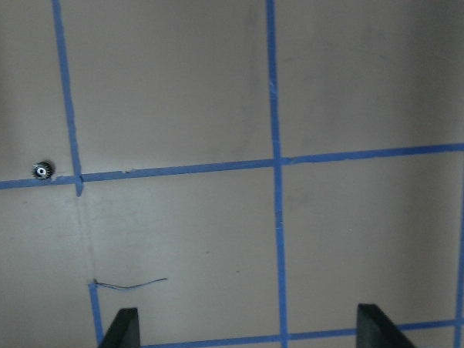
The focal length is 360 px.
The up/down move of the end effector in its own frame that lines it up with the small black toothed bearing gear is 0.046 meters up.
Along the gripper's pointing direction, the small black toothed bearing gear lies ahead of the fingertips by 0.280 meters.
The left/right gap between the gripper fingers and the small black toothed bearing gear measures 0.225 meters left.
